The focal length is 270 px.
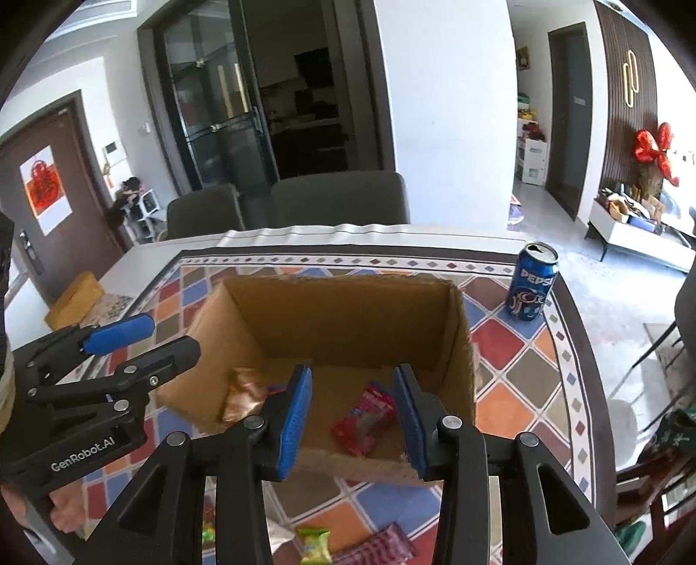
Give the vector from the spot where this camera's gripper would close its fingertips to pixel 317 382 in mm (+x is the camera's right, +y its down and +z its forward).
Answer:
(-44, 65, 188)

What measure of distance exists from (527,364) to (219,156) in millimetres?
1919

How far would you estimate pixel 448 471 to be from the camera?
0.062 m

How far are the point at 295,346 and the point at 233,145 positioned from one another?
163.9cm

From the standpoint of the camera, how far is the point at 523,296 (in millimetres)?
316

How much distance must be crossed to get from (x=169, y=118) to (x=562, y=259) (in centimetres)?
299.3

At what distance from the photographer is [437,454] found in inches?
2.62

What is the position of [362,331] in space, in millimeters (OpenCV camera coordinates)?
(10, 33, 272)

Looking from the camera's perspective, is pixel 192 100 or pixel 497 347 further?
pixel 192 100

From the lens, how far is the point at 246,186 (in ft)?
5.198

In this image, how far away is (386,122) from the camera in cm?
103.0

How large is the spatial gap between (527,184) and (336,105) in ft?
8.472

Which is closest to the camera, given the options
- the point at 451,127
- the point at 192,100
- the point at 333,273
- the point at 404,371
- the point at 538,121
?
the point at 404,371

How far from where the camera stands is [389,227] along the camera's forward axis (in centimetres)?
59.4

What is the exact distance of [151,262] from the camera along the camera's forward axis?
0.696m

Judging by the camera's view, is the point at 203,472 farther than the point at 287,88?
No

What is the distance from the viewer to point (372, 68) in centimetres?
85.4

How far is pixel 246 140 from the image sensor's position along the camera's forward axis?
4.424 ft

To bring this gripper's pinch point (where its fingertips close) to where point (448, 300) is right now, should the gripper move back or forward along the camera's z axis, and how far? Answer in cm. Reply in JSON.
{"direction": "forward", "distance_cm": 9.1}

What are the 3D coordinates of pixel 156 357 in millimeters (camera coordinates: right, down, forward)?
(-95, 28, 103)

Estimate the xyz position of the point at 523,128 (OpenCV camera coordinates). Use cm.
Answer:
(218.1, -217.5, 238.3)

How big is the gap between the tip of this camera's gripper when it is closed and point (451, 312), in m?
0.123

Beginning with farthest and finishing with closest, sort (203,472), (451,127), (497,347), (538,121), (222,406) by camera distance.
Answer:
(538,121), (451,127), (497,347), (222,406), (203,472)

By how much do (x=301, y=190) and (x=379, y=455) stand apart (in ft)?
2.037

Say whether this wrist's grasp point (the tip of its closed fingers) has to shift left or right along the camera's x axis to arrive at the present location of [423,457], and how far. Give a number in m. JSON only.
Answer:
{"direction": "right", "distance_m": 0.020}

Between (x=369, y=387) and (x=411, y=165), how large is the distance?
1170mm
